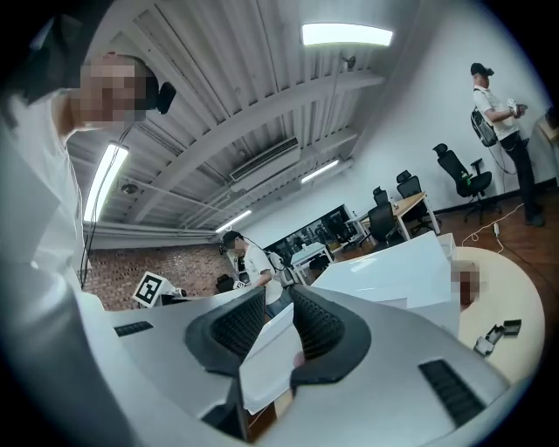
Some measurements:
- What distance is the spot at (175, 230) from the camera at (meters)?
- 2.66 meters
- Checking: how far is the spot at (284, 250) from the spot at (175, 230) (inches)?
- 125 inches
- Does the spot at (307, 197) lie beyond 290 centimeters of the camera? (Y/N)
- Y
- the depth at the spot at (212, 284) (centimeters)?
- 338 centimeters
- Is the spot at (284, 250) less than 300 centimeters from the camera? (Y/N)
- N
